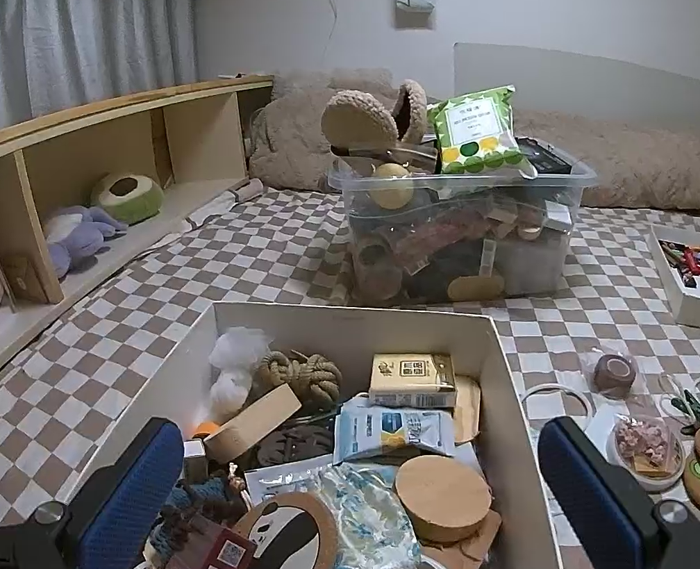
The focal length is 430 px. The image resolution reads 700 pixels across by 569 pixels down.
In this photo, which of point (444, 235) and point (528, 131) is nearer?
point (444, 235)

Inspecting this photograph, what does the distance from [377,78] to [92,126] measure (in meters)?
0.81

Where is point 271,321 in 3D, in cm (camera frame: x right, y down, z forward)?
(-7.3, 3.4, 39.4)

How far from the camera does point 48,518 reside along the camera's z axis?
5.9 cm

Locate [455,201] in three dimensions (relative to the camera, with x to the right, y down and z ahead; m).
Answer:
(0.139, -0.110, 0.543)

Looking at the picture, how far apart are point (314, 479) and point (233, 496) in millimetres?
60

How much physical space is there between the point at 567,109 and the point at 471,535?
130.5cm

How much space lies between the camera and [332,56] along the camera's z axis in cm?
125.2

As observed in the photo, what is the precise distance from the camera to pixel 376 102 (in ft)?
1.68

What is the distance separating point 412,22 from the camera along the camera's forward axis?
1147 mm

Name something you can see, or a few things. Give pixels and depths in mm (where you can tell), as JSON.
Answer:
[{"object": "round wooden lid", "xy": [443, 490], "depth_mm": 252}, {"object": "white rectangular cardboard box", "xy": [528, 449]}, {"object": "round cork panda coaster", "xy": [278, 560], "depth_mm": 197}]

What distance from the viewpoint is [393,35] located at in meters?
1.18

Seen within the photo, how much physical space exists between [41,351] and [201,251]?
365mm

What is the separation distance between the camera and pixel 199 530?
0.19 m

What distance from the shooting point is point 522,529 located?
0.687 ft

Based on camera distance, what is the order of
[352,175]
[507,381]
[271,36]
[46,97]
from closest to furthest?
[507,381]
[352,175]
[46,97]
[271,36]

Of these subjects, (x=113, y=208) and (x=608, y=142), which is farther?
(x=608, y=142)

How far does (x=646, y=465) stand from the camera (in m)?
0.30
